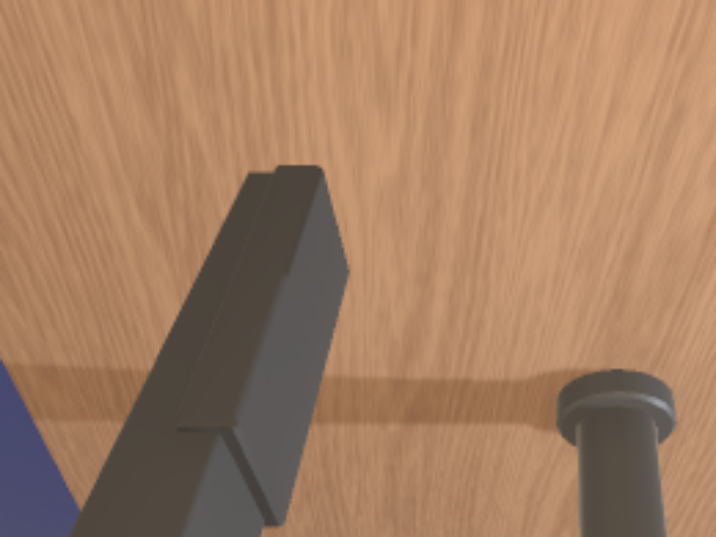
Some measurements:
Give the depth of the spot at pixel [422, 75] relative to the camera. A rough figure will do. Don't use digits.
Forty-one centimetres.
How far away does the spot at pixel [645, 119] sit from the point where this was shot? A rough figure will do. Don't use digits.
Forty centimetres.
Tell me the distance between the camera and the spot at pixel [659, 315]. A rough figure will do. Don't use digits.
Fifty-three centimetres.
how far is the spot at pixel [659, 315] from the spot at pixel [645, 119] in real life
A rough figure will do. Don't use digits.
Seventeen centimetres.
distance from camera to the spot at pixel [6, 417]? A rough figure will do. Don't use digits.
Two hundred sixty-two centimetres.
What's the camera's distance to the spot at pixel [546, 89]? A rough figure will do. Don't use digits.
Forty centimetres.
